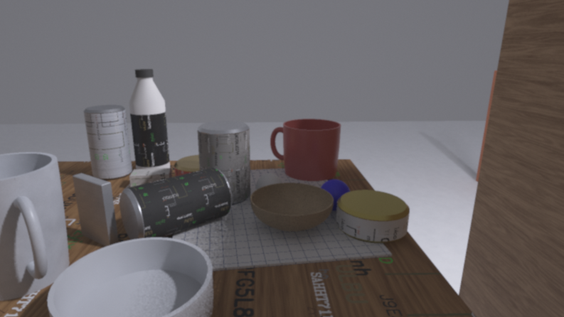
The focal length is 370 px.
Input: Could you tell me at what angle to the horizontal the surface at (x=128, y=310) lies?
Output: Approx. 0 deg.
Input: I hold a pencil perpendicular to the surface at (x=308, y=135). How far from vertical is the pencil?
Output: Approx. 90 deg.
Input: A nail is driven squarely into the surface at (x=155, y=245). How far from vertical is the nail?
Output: Approx. 90 deg.
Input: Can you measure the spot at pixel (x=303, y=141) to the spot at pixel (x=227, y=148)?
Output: Approx. 15 cm.
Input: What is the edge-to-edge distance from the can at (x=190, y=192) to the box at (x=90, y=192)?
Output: Approx. 1 cm.
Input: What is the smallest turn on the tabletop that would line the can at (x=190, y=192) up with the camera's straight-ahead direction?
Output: Approx. 48 deg.
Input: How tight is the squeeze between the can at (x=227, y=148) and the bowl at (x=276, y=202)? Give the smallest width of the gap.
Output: Approx. 4 cm.
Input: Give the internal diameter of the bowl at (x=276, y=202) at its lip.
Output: Approx. 10 cm.
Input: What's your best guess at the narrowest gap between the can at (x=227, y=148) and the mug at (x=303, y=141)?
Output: Approx. 9 cm.
